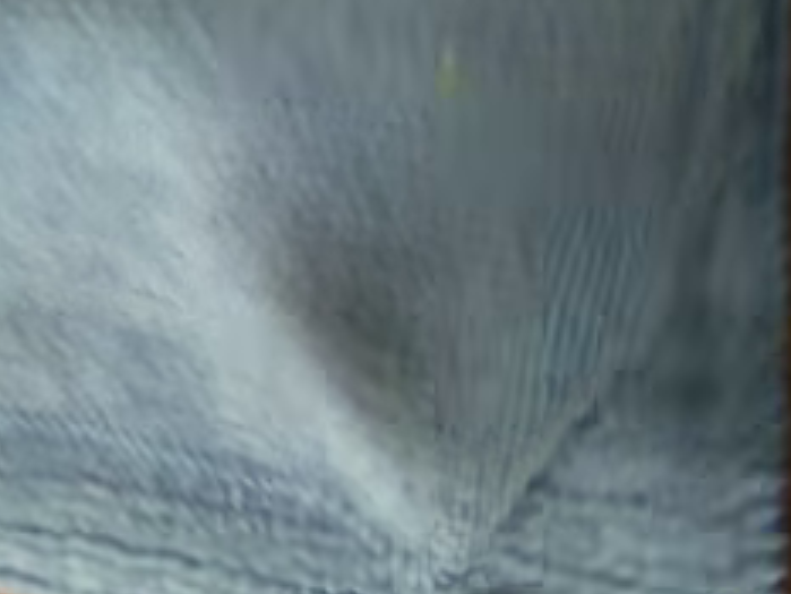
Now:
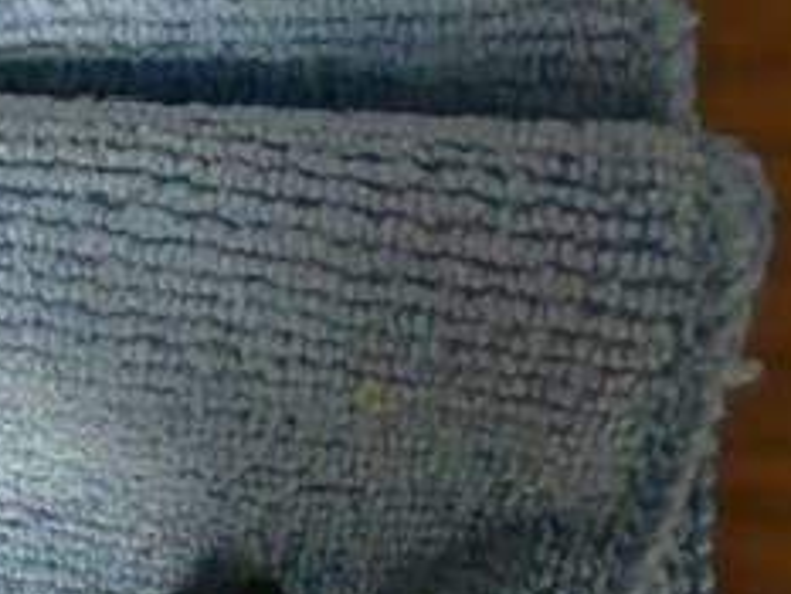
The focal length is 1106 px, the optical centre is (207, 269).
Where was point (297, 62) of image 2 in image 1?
out of view
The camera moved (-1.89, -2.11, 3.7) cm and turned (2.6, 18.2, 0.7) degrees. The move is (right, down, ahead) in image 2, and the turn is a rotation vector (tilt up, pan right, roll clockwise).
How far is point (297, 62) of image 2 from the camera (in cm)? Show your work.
In image 1: out of view, so can't triangulate
Estimated depth ≈ 9.1 cm
